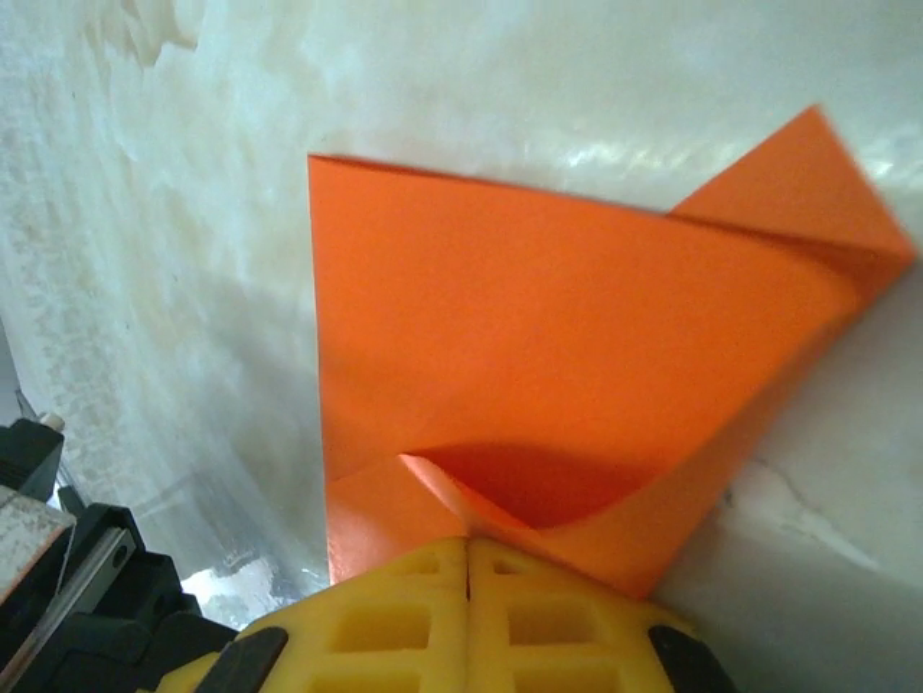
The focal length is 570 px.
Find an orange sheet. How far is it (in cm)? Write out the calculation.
Location: (555, 371)
Opposite edges: (602, 204), (639, 595)
Span in the image = √((639 - 602)² + (595 - 204)²) = 393 px
True span ≈ 4.8 cm
Distance = focal length × true span / span in the image = 570 × 4.8 / 393 = 7.0 cm
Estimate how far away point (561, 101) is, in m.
0.063
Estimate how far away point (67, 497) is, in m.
0.460
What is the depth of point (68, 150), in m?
0.217
